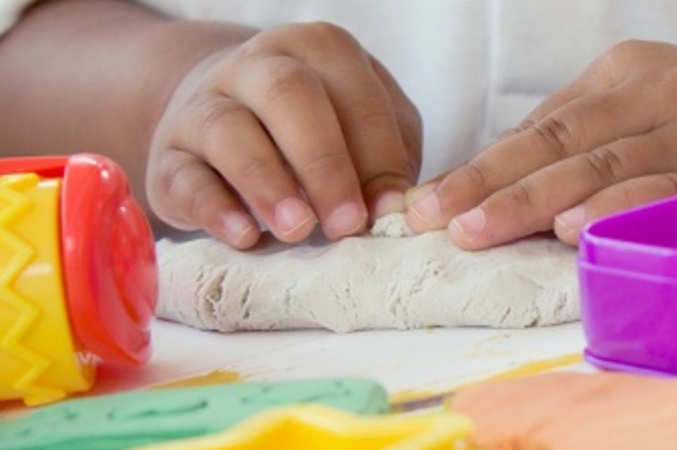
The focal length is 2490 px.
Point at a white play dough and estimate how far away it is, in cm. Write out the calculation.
Position in the image: (368, 284)
Edge pixels: (163, 284), (577, 284)
Span in pixels = 577 - 163 = 414 px
Actual span ≈ 10.4 cm
Distance = focal length × actual span / span in pixels = 2490 × 10.4 / 414 = 62.6 cm
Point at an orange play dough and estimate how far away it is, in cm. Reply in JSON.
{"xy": [629, 432], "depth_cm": 49.1}
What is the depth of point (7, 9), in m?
0.85
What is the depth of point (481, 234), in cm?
63.2
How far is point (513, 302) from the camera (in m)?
0.61
